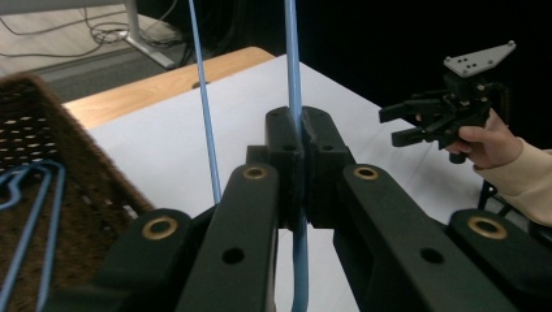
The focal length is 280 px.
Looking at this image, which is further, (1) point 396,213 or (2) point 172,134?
(2) point 172,134

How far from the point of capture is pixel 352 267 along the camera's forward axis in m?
0.079

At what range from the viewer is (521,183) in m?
0.389

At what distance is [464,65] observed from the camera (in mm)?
373

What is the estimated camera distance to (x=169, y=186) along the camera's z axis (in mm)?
356

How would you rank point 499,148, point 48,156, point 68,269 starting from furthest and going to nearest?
point 499,148, point 48,156, point 68,269

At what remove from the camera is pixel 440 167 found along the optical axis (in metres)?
0.507

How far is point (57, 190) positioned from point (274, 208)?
13.37 inches

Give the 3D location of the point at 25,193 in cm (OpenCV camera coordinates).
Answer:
(-27.0, 4.0, 30.2)

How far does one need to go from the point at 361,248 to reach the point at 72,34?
90.45 inches

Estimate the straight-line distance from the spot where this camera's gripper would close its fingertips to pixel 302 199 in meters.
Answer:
0.024

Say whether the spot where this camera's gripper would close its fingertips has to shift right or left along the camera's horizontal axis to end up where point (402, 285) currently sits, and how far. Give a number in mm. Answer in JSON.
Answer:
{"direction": "right", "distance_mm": 18}

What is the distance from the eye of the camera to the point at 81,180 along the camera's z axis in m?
0.296

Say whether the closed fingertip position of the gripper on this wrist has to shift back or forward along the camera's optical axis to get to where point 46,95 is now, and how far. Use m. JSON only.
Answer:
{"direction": "forward", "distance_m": 0.150}

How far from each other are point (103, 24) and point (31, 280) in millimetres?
2189

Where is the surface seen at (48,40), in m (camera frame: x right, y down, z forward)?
(-1.352, -0.687, 1.668)

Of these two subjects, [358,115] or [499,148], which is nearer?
[499,148]

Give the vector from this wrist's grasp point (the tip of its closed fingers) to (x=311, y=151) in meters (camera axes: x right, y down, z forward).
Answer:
(0.006, 0.003, -0.019)

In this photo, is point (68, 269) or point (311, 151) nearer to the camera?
point (311, 151)

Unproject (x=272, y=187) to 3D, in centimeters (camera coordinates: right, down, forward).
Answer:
(-0.1, 0.8, 7.3)

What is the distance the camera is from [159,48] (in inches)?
73.87

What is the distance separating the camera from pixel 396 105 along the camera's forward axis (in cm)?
44.9

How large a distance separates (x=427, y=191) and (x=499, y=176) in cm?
9.6

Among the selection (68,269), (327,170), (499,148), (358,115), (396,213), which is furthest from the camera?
(358,115)

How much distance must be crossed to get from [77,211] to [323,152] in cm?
31.9

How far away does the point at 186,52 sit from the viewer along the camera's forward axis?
1.897 m

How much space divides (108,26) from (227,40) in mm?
931
